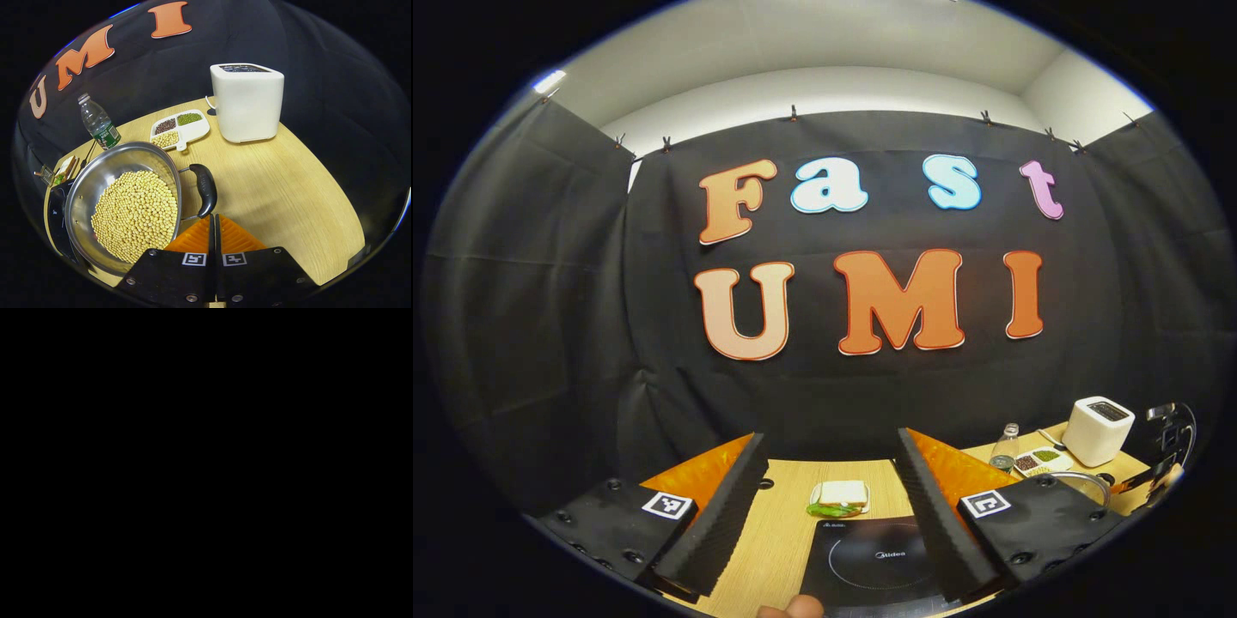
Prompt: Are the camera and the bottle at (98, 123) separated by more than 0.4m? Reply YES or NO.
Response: NO

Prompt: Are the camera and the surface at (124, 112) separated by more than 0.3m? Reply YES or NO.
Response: YES

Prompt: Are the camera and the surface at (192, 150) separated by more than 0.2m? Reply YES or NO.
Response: YES

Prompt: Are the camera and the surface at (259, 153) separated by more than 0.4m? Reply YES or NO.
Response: NO

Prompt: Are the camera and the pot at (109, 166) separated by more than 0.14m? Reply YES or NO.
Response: YES

